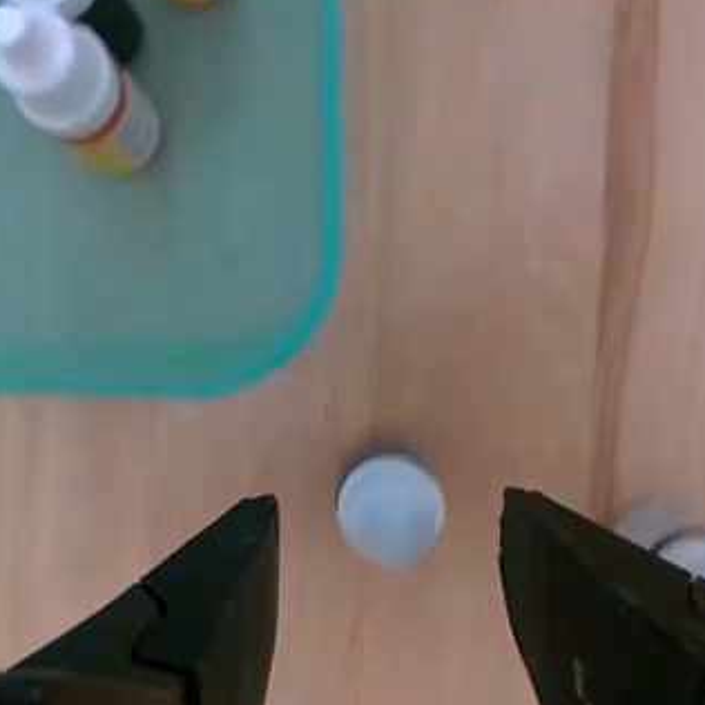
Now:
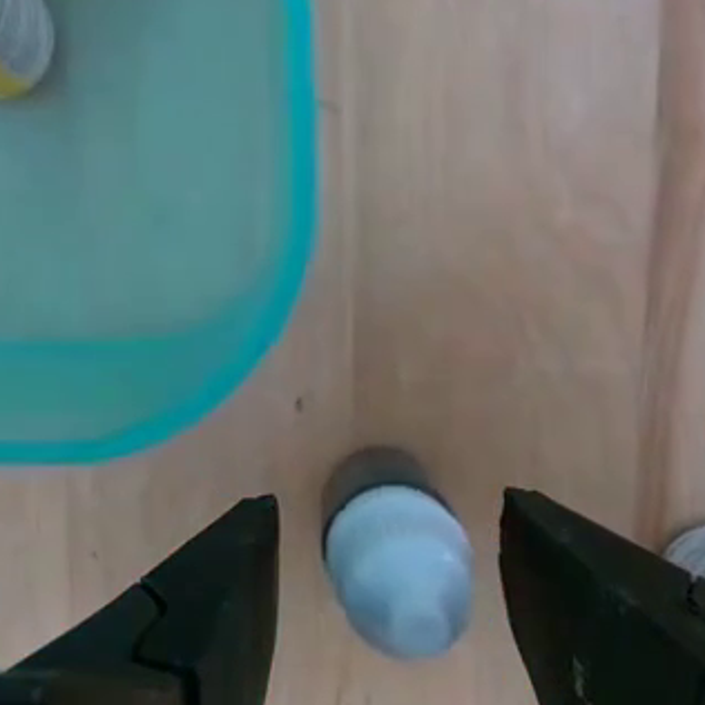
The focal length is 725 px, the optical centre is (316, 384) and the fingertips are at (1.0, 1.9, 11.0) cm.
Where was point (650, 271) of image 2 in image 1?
[600, 308]
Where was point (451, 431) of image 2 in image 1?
[444, 421]
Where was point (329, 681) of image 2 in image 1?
[346, 615]
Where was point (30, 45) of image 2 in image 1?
[144, 141]
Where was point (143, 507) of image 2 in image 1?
[207, 473]
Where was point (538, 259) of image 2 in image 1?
[514, 296]
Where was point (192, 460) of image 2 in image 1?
[246, 436]
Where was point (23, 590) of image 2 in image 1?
[110, 539]
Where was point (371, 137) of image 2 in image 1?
[389, 208]
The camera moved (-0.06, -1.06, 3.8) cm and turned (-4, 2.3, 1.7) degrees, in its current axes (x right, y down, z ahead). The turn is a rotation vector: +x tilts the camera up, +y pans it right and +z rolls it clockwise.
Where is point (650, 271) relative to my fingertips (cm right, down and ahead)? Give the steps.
Match in image 1: (600, 308)
Lens distortion: small
With the camera's turn undone = (600, 308) rotated by (4, -2.3, -1.7) degrees = (567, 250)
Disparity in x = 567 − 650 = -83 px
Pixels from centre = 567 − 316 = 251 px
Depth = (focal length × move right − pixels from centre × move ahead) / disparity = (725 × (-0.06) − 251 × 3.8) / (-83) = (-43.5 − 953.8) / (-83) = -997.3 / (-83) = 12.0 cm
Right of the camera = (x − centre x) × depth / focal length = (650 − 316) × 12.0 / 725 = 5.5 cm
Down from the camera = (y − centre y) × depth / focal length = (271 − 384) × 12.0 / 725 = -1.9 cm
Offset = (right, down, depth) − fingertips = (5.5, -1.9, 12.0) − (1.0, 1.9, 11.0) = (4.5, -3.8, 1.0) cm
Would closing now pinch that exact spot? no
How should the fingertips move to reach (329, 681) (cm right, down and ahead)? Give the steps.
Match in image 1: (346, 615)
Lens distortion: small
With the camera's turn undone = (346, 615) rotated by (4, -2.3, -1.7) degrees = (323, 560)
Disparity in y = 560 − 681 = -121 px
Pixels from centre = 560 − 384 = 176 px
Depth = (focal length × move down − pixels from centre × move ahead) / disparity = (725 × (-1.06) − 176 × 3.8) / (-121) = (-768.5 − 668.8) / (-121) = -1437.3 / (-121) = 11.9 cm
Right of the camera = (x − centre x) × depth / focal length = (329 − 316) × 11.9 / 725 = 0.2 cm
Down from the camera = (y − centre y) × depth / focal length = (681 − 384) × 11.9 / 725 = 4.9 cm
Offset = (right, down, depth) − fingertips = (0.2, 4.9, 11.9) − (1.0, 1.9, 11.0) = (-0.8, 3.0, 0.9) cm
Would closing now pinch that exact spot? no
